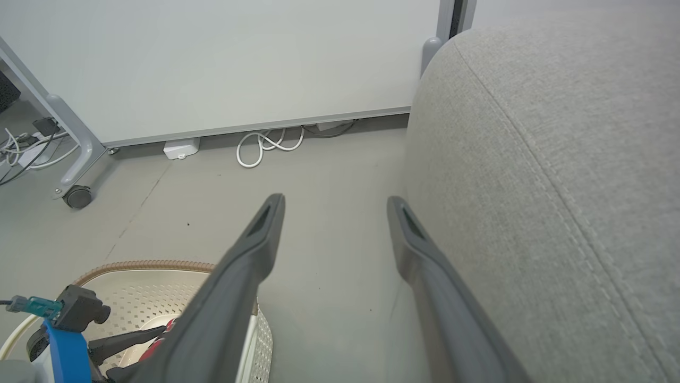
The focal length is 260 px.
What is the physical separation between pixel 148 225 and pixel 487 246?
70.4 cm

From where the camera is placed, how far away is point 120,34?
533mm

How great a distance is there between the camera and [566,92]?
0.168m

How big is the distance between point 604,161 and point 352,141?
618mm

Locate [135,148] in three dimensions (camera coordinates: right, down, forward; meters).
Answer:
(-0.670, -0.138, 0.843)

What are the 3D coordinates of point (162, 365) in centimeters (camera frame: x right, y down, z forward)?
(-3.5, 3.5, 5.0)

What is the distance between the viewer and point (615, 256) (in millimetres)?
105

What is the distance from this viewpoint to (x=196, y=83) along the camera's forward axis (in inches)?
24.45

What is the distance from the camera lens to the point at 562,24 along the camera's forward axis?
0.236 m

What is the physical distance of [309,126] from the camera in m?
0.786

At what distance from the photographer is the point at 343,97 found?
2.135 feet

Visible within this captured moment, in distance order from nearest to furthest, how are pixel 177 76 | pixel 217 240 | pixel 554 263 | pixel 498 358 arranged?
1. pixel 498 358
2. pixel 554 263
3. pixel 217 240
4. pixel 177 76

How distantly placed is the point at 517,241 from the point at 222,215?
58.8cm

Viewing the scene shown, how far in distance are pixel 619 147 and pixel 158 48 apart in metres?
0.753

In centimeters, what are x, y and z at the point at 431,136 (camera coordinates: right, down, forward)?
(10.1, -5.8, 27.9)

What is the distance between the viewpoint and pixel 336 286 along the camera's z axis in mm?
455

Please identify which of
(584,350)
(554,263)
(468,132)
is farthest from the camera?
(468,132)

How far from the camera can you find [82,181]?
751mm

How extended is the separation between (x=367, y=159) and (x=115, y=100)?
0.669 meters

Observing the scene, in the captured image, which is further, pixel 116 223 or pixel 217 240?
pixel 116 223

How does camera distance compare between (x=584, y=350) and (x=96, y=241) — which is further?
(x=96, y=241)

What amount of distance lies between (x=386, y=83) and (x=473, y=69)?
409 millimetres

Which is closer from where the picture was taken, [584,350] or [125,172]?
[584,350]
